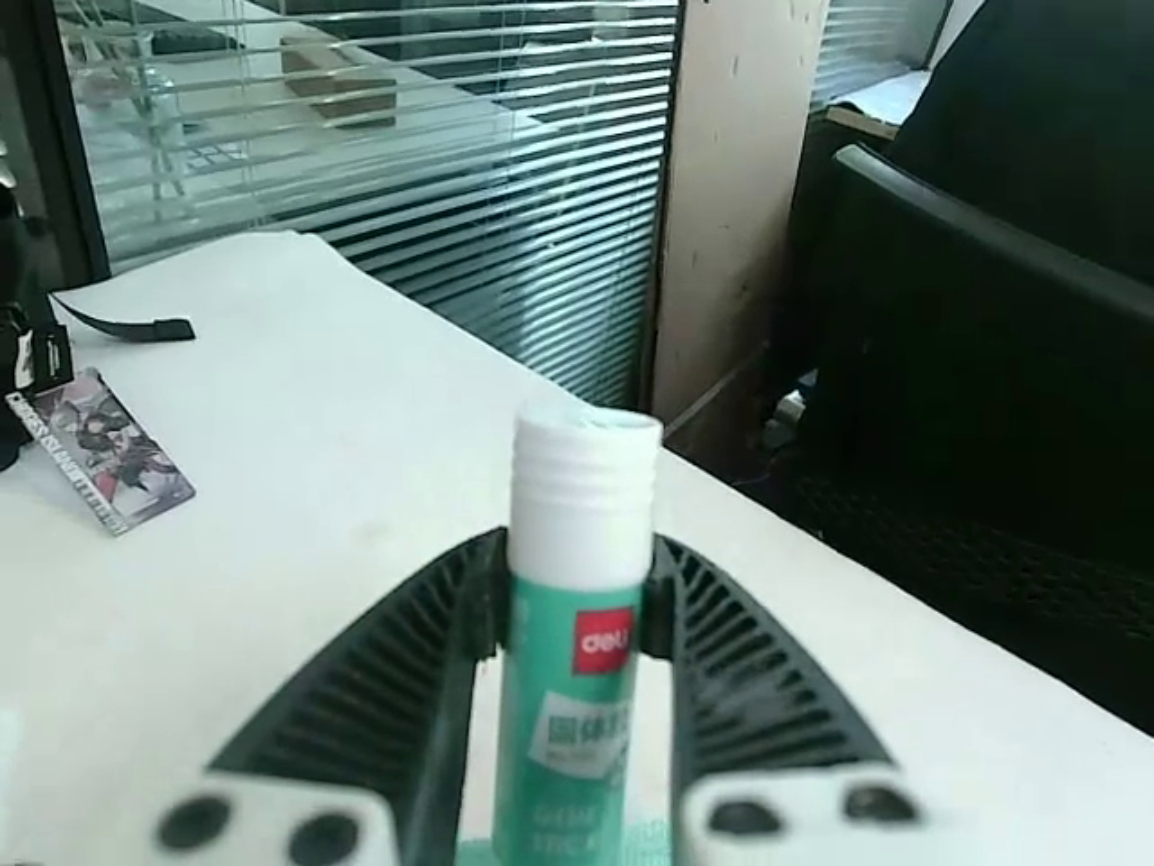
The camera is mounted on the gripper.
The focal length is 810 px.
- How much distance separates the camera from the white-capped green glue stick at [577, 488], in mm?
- 126 mm
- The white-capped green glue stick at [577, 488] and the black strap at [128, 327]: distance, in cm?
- 53.4 cm
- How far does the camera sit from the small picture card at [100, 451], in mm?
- 448 mm
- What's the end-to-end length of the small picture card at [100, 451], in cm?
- 8.9 cm
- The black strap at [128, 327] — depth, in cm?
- 55.2 cm
